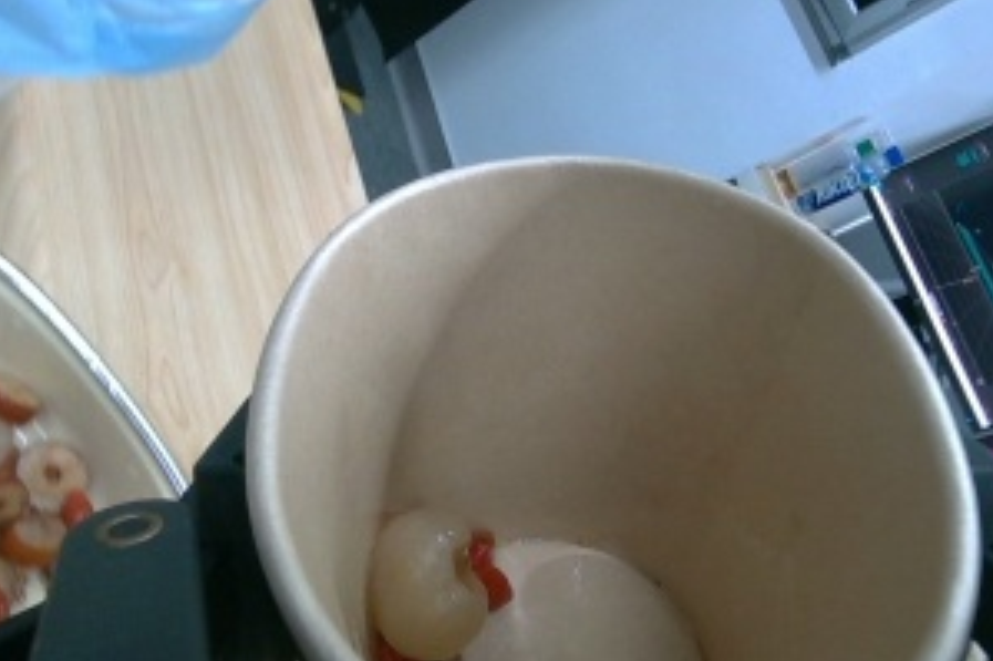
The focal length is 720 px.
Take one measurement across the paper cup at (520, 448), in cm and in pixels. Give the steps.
True size ≈ 7.1 cm
Edges: (250, 448), (961, 448)
Apparent size = 961 − 250 = 711 px
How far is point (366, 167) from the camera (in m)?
1.595
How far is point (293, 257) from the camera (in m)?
0.449
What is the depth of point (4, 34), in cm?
17.8
